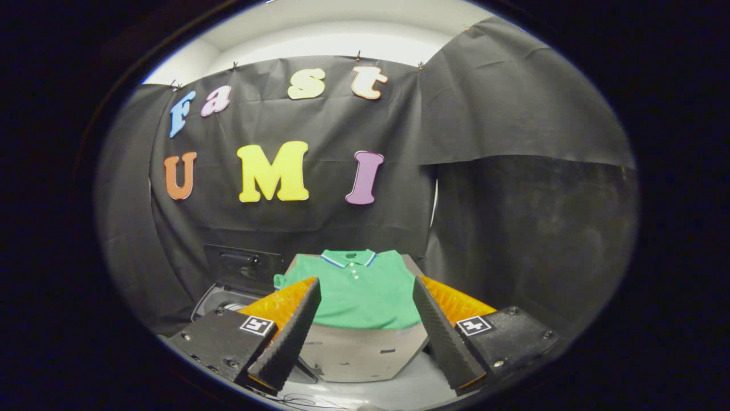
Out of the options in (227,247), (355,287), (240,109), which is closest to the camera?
(355,287)

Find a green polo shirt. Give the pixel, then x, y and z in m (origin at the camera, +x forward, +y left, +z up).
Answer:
(359,288), at (0.408, 0.024, -0.204)

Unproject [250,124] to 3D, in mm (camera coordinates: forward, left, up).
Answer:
(683, 587, 502)

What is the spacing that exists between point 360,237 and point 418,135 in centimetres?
68.4

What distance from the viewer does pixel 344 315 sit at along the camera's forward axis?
0.314m

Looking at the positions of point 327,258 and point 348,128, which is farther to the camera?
point 348,128

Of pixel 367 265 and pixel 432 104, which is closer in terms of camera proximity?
pixel 367 265

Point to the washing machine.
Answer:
(219, 299)

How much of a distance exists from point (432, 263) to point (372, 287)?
1.834ft

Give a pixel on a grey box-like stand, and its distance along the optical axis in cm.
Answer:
(359, 351), 27.9 cm

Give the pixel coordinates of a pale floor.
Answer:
(410, 391)

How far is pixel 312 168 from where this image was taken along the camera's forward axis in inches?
31.78

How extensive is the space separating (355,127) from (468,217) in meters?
0.687

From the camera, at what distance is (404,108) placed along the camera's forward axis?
2.731ft

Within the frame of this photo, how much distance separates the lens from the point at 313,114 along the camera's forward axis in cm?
74.8

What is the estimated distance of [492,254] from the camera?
536 mm

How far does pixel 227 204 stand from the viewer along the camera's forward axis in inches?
29.87

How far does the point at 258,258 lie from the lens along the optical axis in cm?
52.3

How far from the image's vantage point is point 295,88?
0.686 metres

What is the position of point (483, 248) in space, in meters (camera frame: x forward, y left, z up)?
(0.583, -0.414, -0.147)

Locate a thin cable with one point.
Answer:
(302, 402)

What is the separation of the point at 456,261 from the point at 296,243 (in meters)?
0.779
